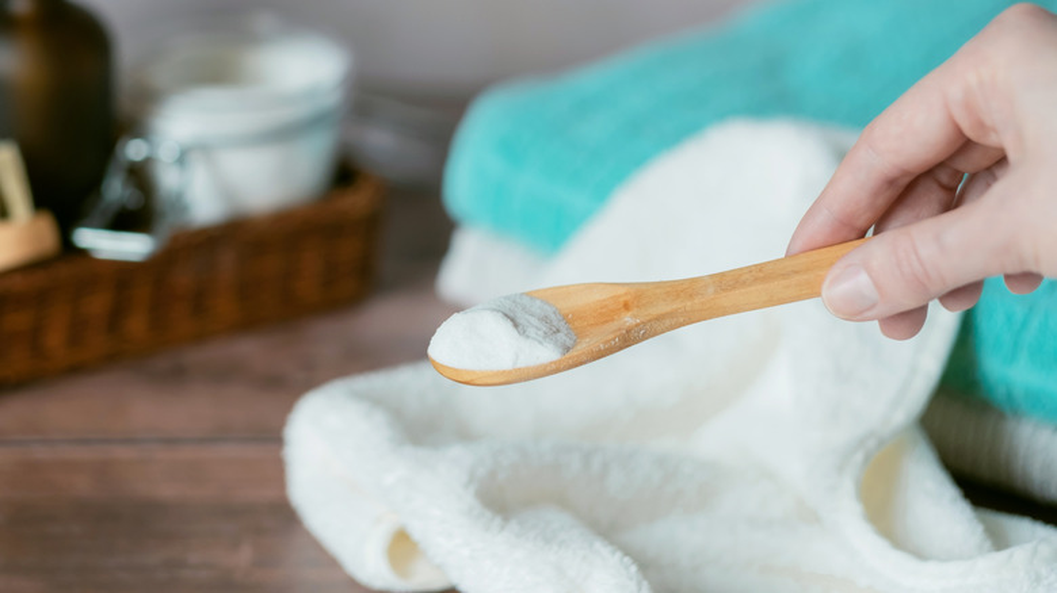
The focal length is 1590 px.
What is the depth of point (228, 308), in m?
0.653
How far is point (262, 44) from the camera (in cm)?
69.4
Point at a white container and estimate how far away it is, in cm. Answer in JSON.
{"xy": [245, 117], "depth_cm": 62.3}
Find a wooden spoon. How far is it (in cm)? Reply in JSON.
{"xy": [661, 308], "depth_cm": 41.8}
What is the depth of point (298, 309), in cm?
67.7
